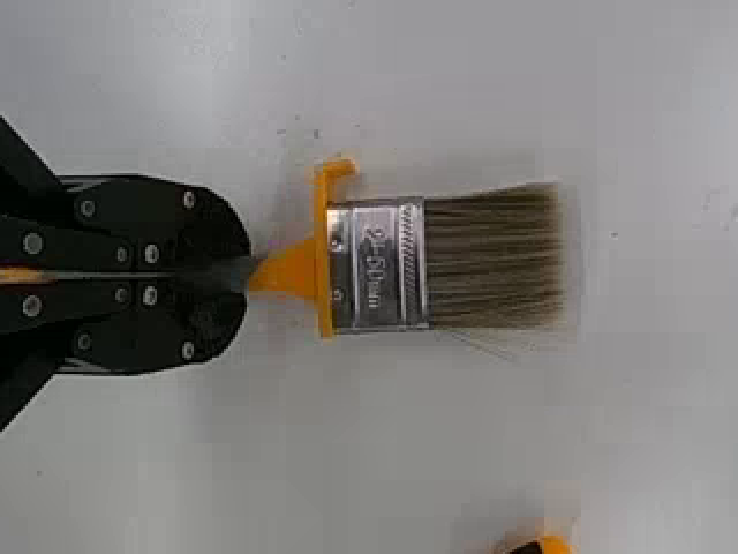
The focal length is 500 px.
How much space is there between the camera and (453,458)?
21.7 centimetres

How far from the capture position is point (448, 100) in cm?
19.4

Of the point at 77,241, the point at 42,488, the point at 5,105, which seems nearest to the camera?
the point at 77,241

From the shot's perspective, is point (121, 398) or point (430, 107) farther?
point (121, 398)

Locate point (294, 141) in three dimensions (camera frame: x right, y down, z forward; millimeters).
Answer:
(-29, -53, 197)

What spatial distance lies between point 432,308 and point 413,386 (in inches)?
1.97

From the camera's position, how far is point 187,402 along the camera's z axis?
0.704ft

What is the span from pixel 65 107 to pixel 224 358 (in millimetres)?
114

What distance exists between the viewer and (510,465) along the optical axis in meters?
0.217

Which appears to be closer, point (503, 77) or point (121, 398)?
point (503, 77)

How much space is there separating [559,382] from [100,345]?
0.172m

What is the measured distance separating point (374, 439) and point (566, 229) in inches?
4.73

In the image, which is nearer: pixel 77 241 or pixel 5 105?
pixel 77 241

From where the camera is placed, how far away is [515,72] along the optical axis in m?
0.191

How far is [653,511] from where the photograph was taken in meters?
0.220

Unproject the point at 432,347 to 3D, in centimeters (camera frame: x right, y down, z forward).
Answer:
(2.7, 3.0, 20.9)

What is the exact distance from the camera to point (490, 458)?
21.7 cm

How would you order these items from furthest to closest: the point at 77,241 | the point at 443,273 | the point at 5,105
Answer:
the point at 5,105, the point at 443,273, the point at 77,241

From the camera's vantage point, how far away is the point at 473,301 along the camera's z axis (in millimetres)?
175

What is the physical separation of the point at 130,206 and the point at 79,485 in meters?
0.147

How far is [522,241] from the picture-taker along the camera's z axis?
17.6 centimetres

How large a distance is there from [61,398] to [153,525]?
67 millimetres

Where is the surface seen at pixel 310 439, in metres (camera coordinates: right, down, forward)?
(-0.025, 0.070, 0.216)
